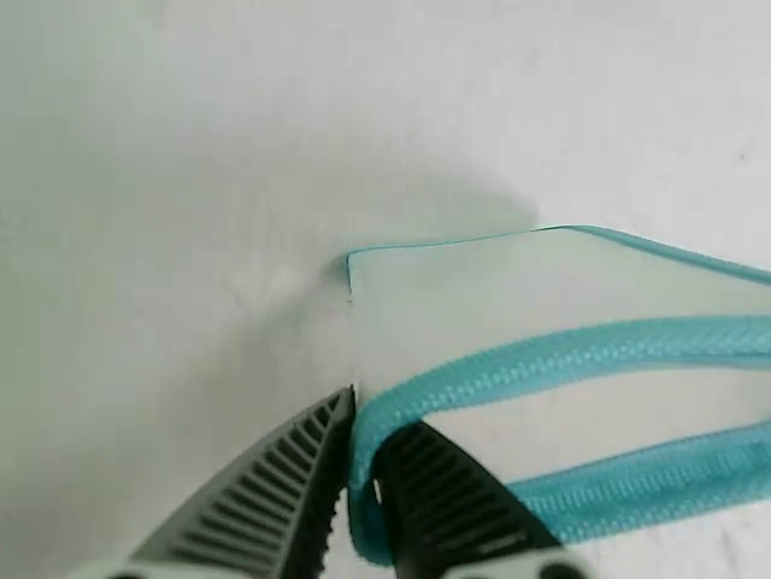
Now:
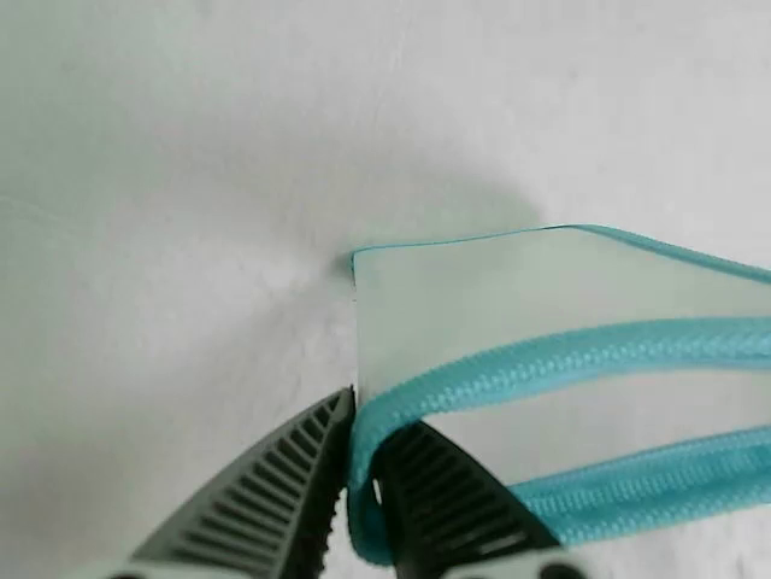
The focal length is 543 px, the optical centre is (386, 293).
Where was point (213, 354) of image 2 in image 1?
[209, 361]
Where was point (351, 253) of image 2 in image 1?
[346, 255]
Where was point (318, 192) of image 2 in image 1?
[309, 198]
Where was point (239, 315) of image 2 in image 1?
[233, 322]
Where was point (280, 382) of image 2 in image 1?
[275, 388]
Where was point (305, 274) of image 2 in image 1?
[298, 280]
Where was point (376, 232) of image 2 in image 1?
[368, 236]
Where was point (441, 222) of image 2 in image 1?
[432, 224]
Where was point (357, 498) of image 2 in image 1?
on the gripper
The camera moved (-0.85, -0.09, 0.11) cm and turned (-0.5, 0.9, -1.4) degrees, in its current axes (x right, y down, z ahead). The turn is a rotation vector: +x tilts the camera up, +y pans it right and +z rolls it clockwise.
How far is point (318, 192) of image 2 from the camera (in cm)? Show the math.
In image 1: (309, 198)
Lens distortion: small
Corrected for the turn = (309, 198) rotated by (0.5, -0.9, 1.4) degrees = (303, 191)
Parallax in x = 303 - 318 = -15 px
Pixels from centre = 303 - 386 = -83 px
Depth = (focal length * move right - pixels from centre * move ahead) / parallax = (543 * (-0.85) - (-83) * 0.11) / (-15) = (-461.55 - (-9.13)) / (-15) = -452.42 / (-15) = 30.2 cm
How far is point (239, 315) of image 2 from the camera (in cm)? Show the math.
In image 1: (233, 322)
Lens distortion: small
Corrected for the turn = (233, 322) rotated by (0.5, -0.9, 1.4) degrees = (223, 314)
Parallax in x = 223 - 239 = -16 px
Pixels from centre = 223 - 386 = -163 px
Depth = (focal length * move right - pixels from centre * move ahead) / parallax = (543 * (-0.85) - (-163) * 0.11) / (-16) = (-461.55 - (-17.93)) / (-16) = -443.62 / (-16) = 27.7 cm
